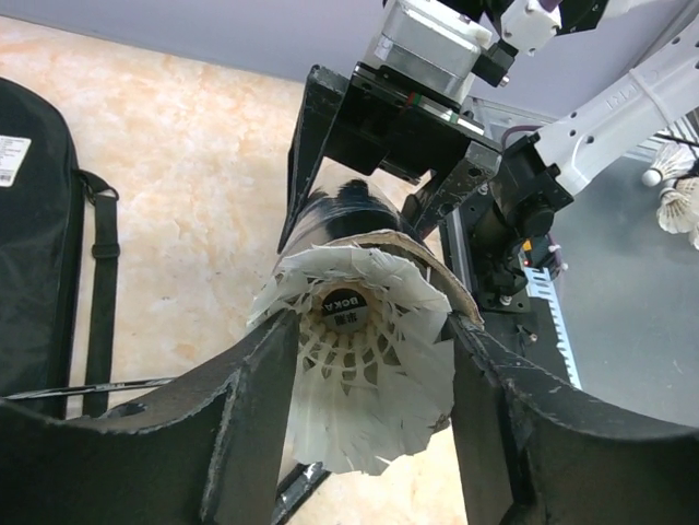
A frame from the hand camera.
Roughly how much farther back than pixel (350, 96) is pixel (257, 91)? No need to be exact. 0.38 m more distance.
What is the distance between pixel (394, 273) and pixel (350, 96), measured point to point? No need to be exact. Roughly 0.18 m.
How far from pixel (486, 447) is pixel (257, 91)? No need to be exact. Roughly 0.65 m.
